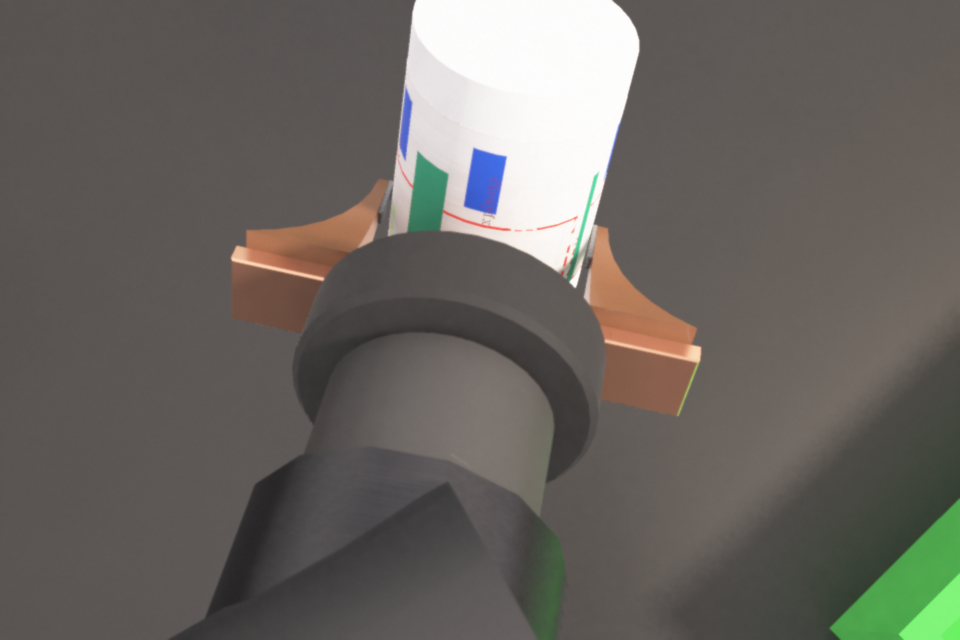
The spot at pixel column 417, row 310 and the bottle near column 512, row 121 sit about 0.059 m from each other.
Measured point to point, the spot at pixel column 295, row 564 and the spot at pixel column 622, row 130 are 0.510 m apart.
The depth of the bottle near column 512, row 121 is 0.331 m.
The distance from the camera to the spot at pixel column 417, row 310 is 0.310 m.
